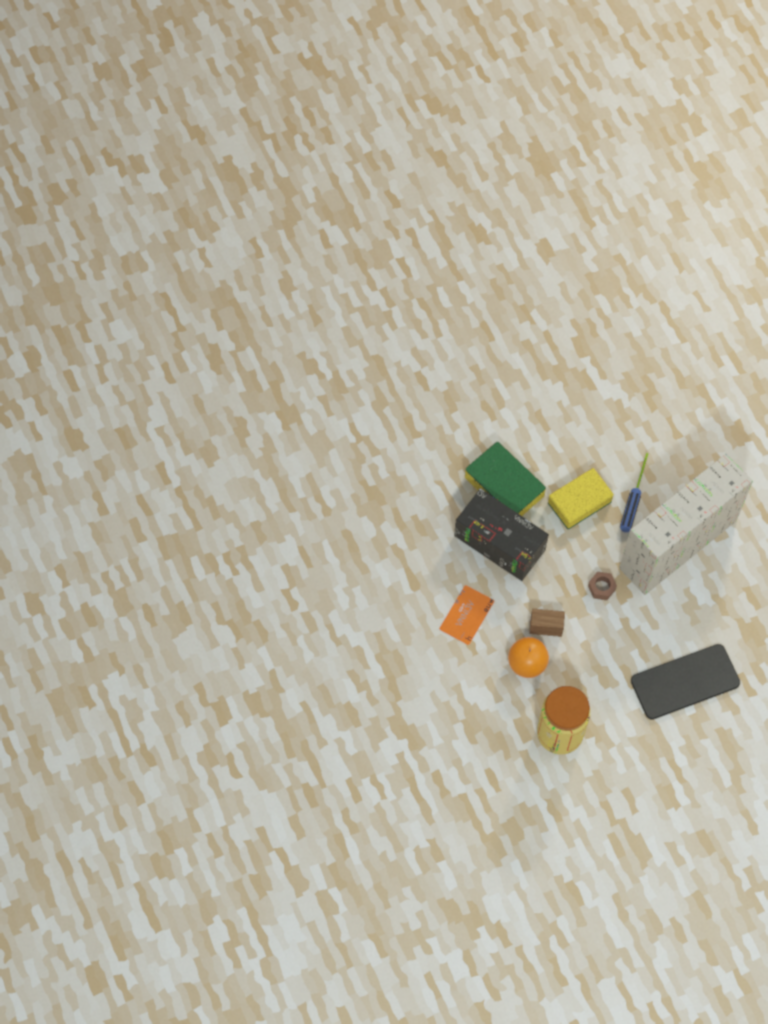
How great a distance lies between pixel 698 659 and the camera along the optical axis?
3246 millimetres

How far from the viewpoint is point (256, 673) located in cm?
324.0

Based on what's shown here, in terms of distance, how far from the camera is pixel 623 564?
10.779 feet

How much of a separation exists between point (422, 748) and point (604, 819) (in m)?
0.293

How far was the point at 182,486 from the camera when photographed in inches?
132.41

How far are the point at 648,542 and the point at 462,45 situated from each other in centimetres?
105.4

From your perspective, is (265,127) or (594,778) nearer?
(594,778)

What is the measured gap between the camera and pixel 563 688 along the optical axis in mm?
3098

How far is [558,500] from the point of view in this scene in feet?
10.903

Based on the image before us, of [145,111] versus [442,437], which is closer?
[442,437]

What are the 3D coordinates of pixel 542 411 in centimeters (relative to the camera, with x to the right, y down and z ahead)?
(25.8, -16.3, 342.0)

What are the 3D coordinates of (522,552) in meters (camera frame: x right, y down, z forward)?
(0.214, 0.062, 3.248)

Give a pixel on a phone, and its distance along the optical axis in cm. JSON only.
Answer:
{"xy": [685, 681], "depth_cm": 323.1}

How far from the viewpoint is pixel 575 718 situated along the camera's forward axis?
3.079m

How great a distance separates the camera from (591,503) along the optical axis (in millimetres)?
3322

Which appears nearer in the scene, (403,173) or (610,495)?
(610,495)

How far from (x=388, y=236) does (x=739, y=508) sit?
0.761m

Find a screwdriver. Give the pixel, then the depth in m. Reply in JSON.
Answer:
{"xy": [632, 504], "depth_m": 3.337}

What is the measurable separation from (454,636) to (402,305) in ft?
1.931
